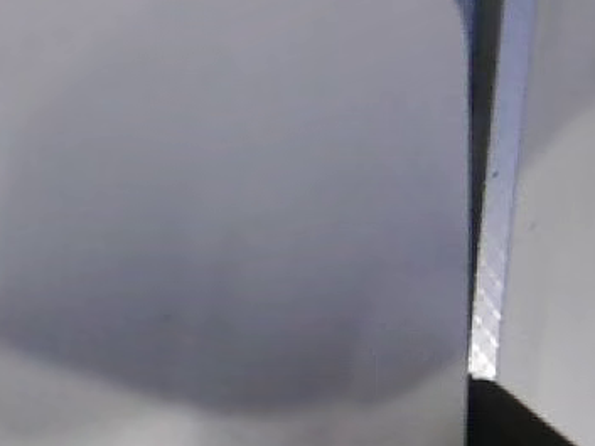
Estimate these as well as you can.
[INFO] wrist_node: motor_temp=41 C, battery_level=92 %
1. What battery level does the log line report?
The log line reports a battery level of 92 %.
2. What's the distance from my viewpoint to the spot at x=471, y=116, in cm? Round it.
13 centimetres
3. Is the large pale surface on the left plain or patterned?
Mostly plain
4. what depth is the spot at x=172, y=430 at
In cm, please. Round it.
10 centimetres
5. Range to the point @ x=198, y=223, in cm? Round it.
9 centimetres
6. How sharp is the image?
It is blurry and low in detail.
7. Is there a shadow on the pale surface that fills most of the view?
Yes, a broad shadow covers much of it.
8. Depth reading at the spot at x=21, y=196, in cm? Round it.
9 centimetres
